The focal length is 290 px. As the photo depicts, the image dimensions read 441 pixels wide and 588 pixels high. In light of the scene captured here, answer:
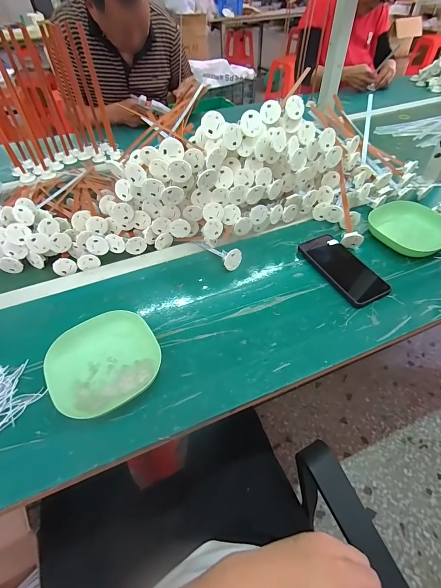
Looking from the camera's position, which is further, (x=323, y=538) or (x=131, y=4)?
(x=131, y=4)

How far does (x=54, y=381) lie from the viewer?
0.386 metres

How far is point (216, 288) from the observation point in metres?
0.514

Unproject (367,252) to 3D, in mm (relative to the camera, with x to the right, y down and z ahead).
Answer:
(281, -79, 562)

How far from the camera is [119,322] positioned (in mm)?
444

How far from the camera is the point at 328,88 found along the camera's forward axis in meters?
0.931

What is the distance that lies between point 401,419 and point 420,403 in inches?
4.62

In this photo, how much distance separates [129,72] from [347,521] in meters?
1.402

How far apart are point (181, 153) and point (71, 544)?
63.8 centimetres

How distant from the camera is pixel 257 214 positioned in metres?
0.569

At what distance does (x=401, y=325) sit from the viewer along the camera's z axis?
1.491 feet

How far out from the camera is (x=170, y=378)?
0.408m

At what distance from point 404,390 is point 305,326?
3.201 ft

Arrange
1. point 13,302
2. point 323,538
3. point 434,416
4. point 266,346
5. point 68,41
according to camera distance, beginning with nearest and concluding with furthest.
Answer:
point 323,538
point 266,346
point 13,302
point 68,41
point 434,416

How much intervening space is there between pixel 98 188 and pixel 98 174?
0.160 m

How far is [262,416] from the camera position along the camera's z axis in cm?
107.6

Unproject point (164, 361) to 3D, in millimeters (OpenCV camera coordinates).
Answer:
(-80, 97, 422)

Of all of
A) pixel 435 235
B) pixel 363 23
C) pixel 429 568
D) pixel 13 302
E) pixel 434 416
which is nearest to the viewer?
pixel 13 302

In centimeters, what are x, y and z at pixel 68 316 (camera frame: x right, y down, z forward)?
(-24.9, 3.6, 48.0)

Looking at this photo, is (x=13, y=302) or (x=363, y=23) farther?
(x=363, y=23)

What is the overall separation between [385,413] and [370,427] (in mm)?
77

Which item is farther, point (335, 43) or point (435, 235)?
point (335, 43)

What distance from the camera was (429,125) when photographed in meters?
0.977
